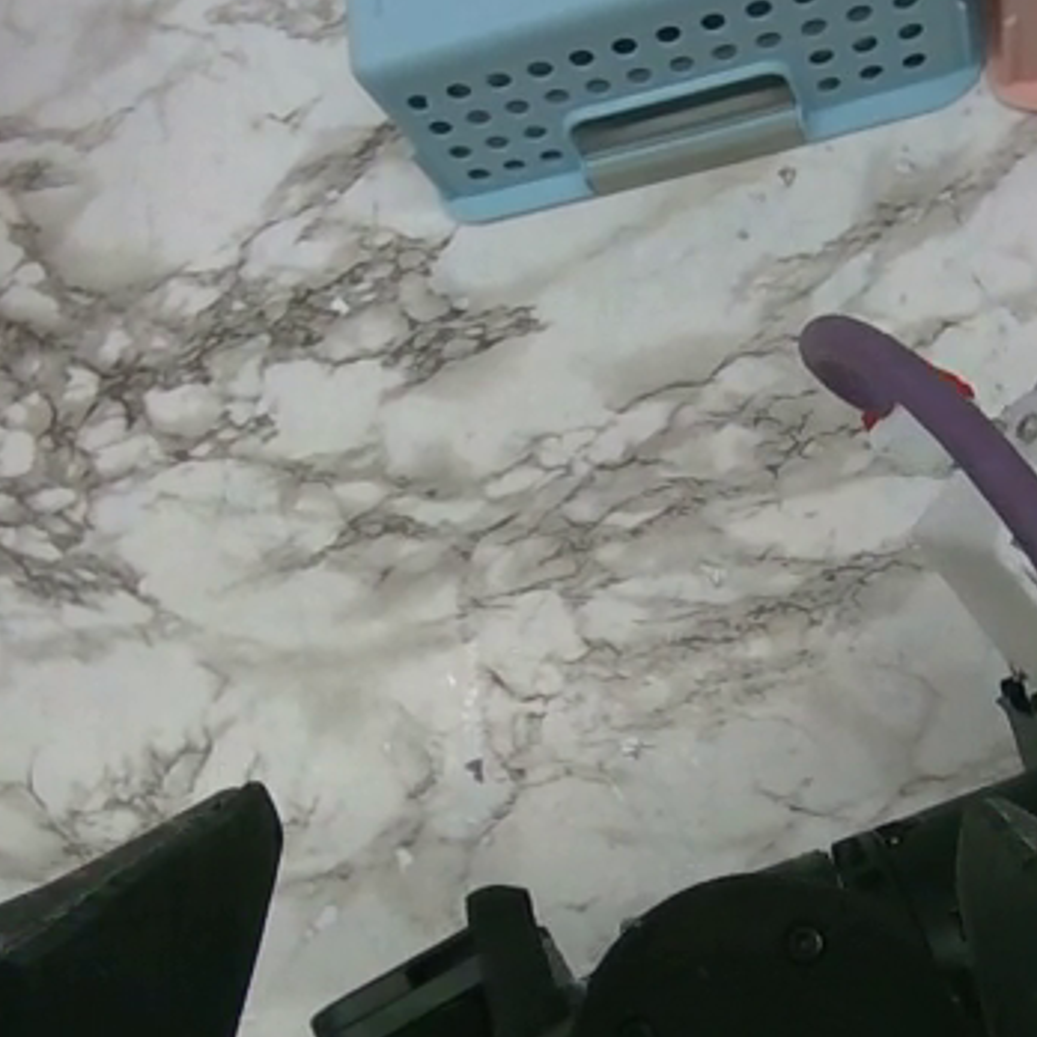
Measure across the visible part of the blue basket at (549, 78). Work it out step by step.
Actual size ≈ 20.5 cm
Edges: (365, 86), (969, 86)
Size in the image = 969 − 365 = 604 px
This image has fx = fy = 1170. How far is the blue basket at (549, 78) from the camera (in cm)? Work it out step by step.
Distance from the camera = focal length × actual size ÷ size in the image = 1170 × 20.5 ÷ 604 = 39.7 cm
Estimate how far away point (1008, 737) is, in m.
0.388
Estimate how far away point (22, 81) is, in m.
0.529
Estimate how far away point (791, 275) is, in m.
0.418
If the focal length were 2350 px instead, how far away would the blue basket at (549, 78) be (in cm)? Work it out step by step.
Distance from the camera = focal length × actual size ÷ size in the image = 2350 × 20.5 ÷ 604 = 79.8 cm
